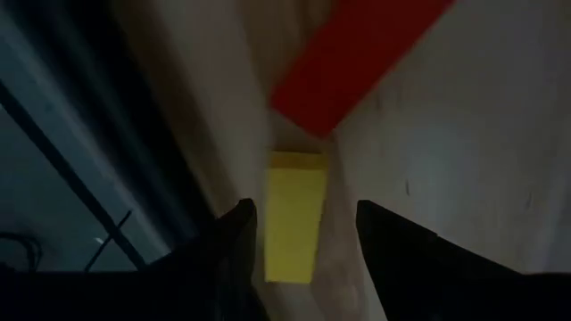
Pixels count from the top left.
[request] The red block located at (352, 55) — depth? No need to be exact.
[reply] Looks like 86 mm.
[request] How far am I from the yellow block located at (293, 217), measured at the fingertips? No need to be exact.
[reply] Close to 17 mm.
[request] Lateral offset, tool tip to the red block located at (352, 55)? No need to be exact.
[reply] Approximately 9 mm to the right.
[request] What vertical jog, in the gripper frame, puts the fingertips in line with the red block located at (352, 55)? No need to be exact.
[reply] About 56 mm up.
